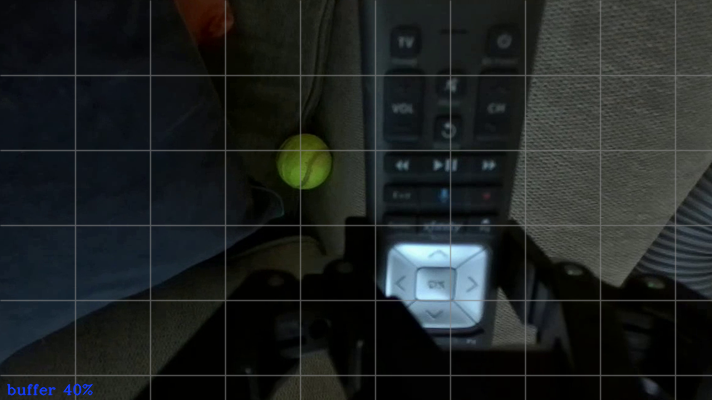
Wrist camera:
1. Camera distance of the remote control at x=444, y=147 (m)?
Around 0.132 meters.
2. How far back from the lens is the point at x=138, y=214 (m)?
Around 0.280 meters.
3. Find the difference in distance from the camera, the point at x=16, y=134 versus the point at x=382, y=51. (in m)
Around 0.085 meters.
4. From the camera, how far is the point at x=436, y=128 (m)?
Around 0.129 meters.
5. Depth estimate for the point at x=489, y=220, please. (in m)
Around 0.143 meters.
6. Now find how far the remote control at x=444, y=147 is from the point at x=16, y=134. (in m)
Around 0.197 meters.
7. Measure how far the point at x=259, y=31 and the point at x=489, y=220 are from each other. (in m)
Around 0.363 meters.
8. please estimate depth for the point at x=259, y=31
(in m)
Around 0.434 meters.
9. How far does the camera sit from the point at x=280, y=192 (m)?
Around 0.544 meters.
